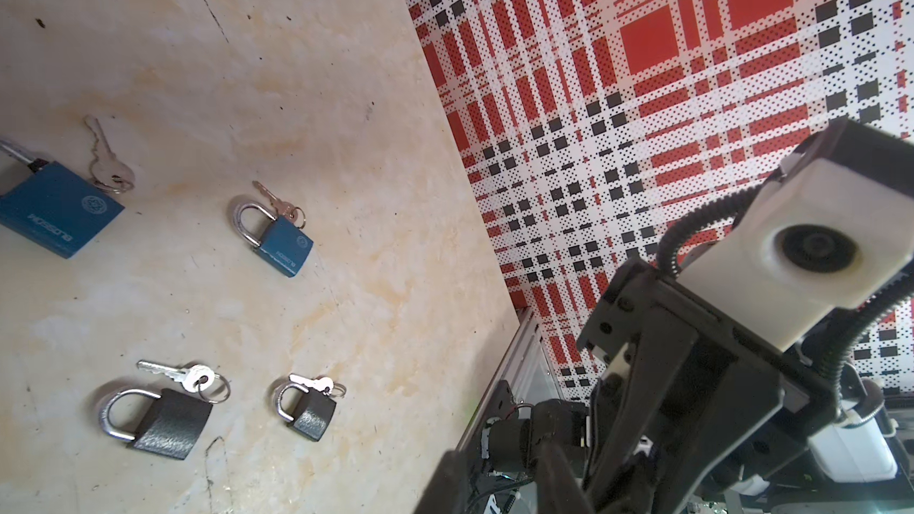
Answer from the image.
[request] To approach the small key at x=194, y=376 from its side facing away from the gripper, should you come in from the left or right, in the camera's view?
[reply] Left
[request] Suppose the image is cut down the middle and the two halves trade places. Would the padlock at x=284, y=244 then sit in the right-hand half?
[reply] Yes
